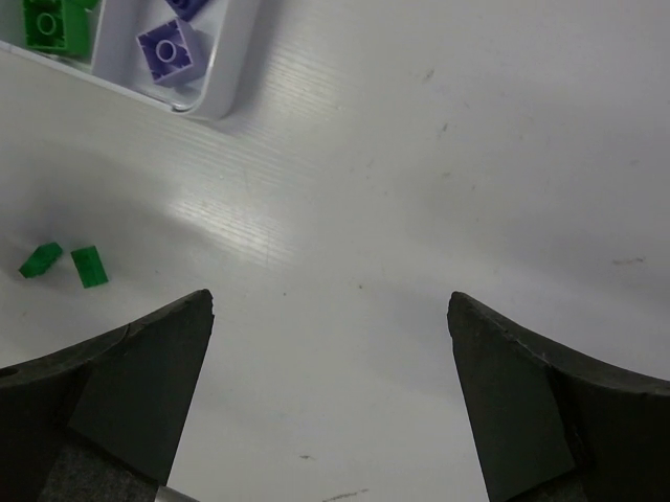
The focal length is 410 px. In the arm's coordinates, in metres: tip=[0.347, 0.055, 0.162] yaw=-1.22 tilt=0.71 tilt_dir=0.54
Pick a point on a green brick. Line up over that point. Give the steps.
Green brick: pixel (57, 23)
Spot straight below the gripper: (370, 236)
Offset right in the image ~ -0.209 m
Offset up in the image ~ 0.144 m
Image right, in the arm's axes = (cos(yaw), sin(yaw)) = (cos(-1.22), sin(-1.22)) = (0.344, -0.939)
Image up, in the arm's axes = (-sin(yaw), cos(yaw)) = (0.939, 0.344)
Move = offset right * image right + offset up * image up = -0.209 * (0.344, -0.939) + 0.144 * (0.939, 0.344) = (0.063, 0.246) m
Target = tip + move = (0.347, 0.055) + (0.063, 0.246) = (0.410, 0.301) m
Length of the move = sqrt(0.063**2 + 0.246**2) = 0.254 m
Lined up before moving (within 0.02 m)? 0.254 >= 0.02, so no
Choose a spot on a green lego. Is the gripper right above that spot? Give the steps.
Green lego: pixel (47, 253)
Spot straight below the gripper: (370, 236)
Offset right in the image ~ -0.262 m
Offset up in the image ~ -0.019 m
Image right, in the arm's axes = (cos(yaw), sin(yaw)) = (cos(-1.22), sin(-1.22)) = (0.344, -0.939)
Image up, in the arm's axes = (-sin(yaw), cos(yaw)) = (0.939, 0.344)
Move = offset right * image right + offset up * image up = -0.262 * (0.344, -0.939) + (-0.019) * (0.939, 0.344) = (-0.108, 0.239) m
Target = tip + move = (0.347, 0.055) + (-0.108, 0.239) = (0.239, 0.294) m
Length of the move = sqrt((-0.108)**2 + 0.239**2) = 0.262 m
Lined up (within 0.02 m)? 0.262 >= 0.02, so no
